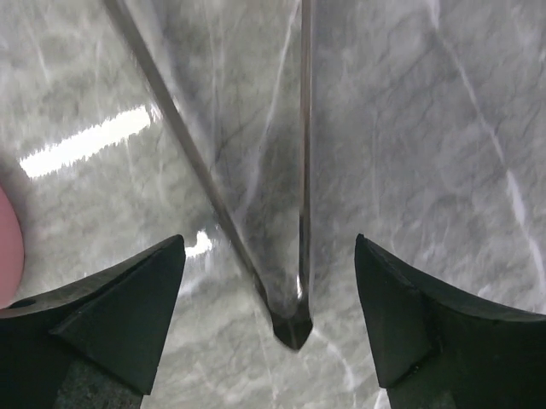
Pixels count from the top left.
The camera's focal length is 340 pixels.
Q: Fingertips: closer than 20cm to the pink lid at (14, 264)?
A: yes
